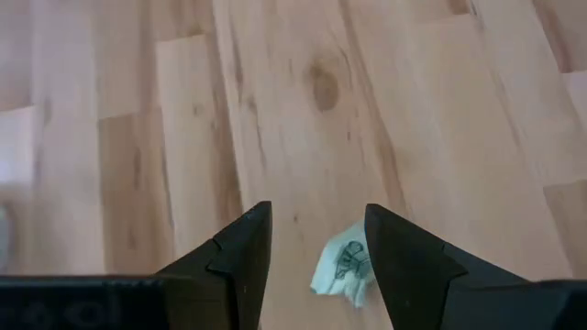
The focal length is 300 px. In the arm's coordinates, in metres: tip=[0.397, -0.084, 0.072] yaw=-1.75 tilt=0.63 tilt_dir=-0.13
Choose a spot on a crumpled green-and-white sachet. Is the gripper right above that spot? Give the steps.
Crumpled green-and-white sachet: at (344, 272)
Spot straight below the gripper: (318, 232)
Error right in the image ≈ 0.014 m
Error up in the image ≈ -0.024 m
Image right, in the arm's axes = (cos(yaw), sin(yaw)) = (cos(-1.75), sin(-1.75)) = (-0.178, -0.984)
Image up, in the arm's axes = (-sin(yaw), cos(yaw)) = (0.984, -0.178)
Move = error right * image right + error up * image up = 0.014 * (-0.178, -0.984) + (-0.024) * (0.984, -0.178) = (-0.026, -0.010) m
Goal = tip + move = (0.397, -0.084) + (-0.026, -0.010) = (0.371, -0.094) m
Distance to move = sqrt((-0.026)^2 + (-0.010)^2) = 0.028 m
Lined up (within 0.02 m)? 0.028 >= 0.02, so no
